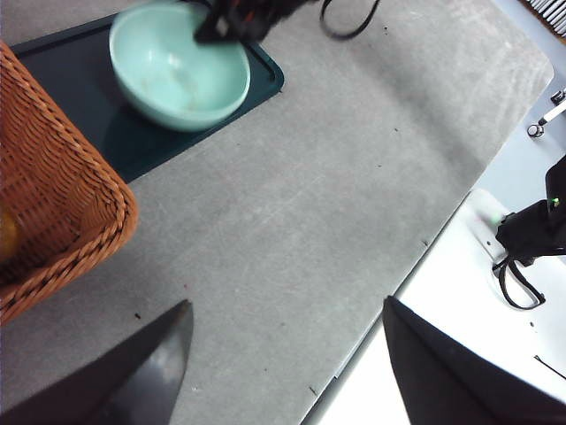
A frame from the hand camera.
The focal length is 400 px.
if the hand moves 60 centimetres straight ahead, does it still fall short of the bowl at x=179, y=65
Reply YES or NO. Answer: NO
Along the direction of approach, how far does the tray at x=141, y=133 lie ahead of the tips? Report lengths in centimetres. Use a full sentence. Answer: To be level with the tray at x=141, y=133, the gripper must still advance 28.1 centimetres.
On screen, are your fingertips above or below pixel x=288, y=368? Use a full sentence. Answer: The fingertips appear above pixel x=288, y=368 in the picture.
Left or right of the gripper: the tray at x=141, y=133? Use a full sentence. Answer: To grasp the tray at x=141, y=133, the jaws have to slide left.
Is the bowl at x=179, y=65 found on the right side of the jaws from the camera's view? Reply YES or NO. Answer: NO
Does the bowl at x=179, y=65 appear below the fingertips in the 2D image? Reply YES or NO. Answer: NO.
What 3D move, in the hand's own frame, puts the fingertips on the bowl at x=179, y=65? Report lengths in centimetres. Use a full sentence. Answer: Measured from the fingertips in the gripper's frame, the bowl at x=179, y=65 lies 11.3 centimetres to the left, 6.8 centimetres up and 33.4 centimetres forward.
